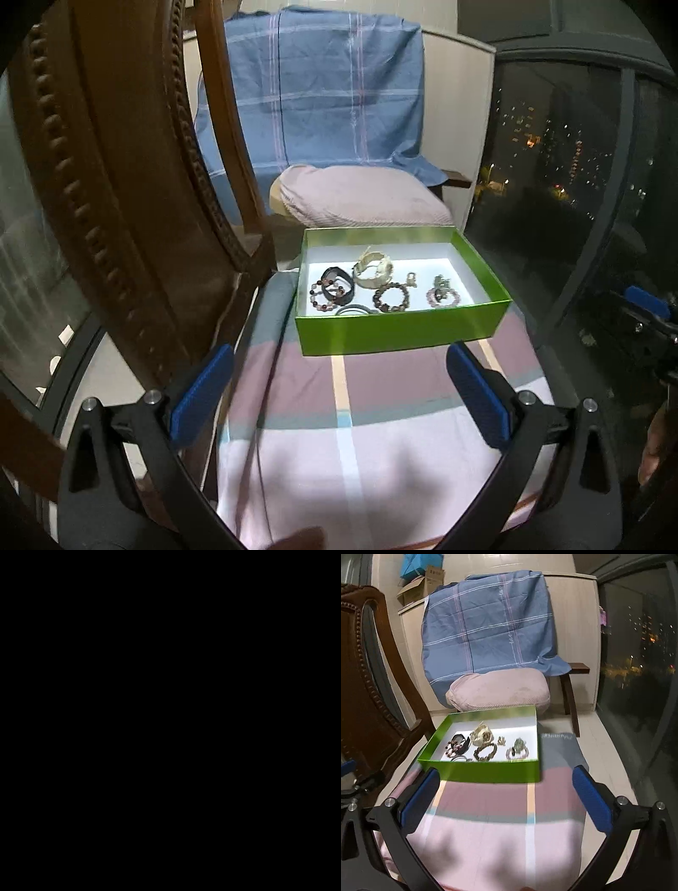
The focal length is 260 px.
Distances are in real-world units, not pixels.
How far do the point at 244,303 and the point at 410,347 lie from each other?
211mm

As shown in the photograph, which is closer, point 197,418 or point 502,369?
point 197,418

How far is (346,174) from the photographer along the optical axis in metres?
0.66

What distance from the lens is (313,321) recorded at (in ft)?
0.90

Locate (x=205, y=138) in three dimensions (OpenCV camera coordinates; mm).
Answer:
(-501, -494, 798)

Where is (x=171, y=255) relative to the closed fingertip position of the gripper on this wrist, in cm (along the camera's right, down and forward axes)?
(-12.8, -4.5, 3.8)

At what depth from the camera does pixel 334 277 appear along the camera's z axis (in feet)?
1.33

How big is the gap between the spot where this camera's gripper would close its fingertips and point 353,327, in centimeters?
15.4

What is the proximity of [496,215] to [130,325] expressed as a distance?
4.311 ft

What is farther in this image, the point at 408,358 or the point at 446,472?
the point at 408,358

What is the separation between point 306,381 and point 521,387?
0.914 feet

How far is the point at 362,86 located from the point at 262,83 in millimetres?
391

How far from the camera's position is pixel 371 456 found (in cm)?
20.8

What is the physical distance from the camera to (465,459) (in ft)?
0.63

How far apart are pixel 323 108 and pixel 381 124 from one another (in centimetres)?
24.6

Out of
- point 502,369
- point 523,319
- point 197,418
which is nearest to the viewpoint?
point 197,418

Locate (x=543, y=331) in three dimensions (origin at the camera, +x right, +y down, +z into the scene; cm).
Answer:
(73.9, 22.8, 70.5)

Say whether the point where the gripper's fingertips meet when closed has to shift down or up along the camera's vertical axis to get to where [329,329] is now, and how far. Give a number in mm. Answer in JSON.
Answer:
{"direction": "down", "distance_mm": 32}

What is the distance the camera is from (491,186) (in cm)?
106.0

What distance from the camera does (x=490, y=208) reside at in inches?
43.18

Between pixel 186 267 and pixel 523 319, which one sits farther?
pixel 523 319

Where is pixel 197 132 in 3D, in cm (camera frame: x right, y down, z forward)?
(-53.5, -51.4, 77.3)

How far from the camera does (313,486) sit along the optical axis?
180 mm

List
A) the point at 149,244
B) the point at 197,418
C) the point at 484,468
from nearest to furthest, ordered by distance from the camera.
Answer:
the point at 197,418 < the point at 149,244 < the point at 484,468

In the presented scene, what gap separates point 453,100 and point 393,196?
79.0cm

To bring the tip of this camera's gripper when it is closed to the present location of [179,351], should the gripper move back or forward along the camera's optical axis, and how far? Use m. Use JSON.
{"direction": "forward", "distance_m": 0.030}

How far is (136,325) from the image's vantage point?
0.399 ft
